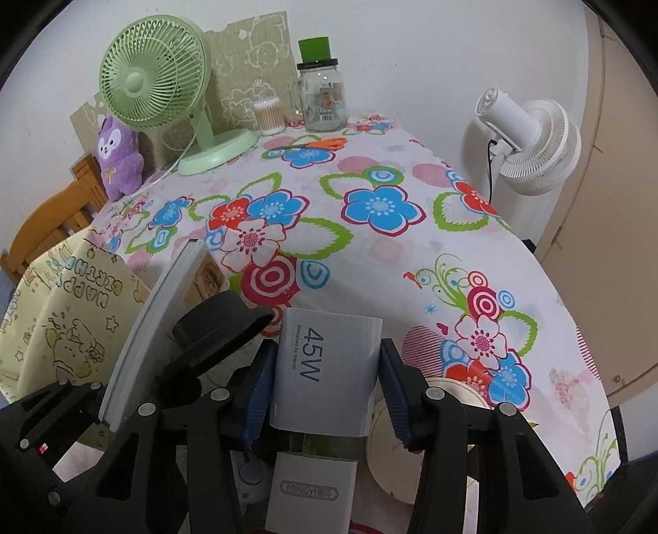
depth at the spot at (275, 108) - 405 mm.
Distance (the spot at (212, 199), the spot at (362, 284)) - 242 mm.
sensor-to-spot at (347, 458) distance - 112 mm.
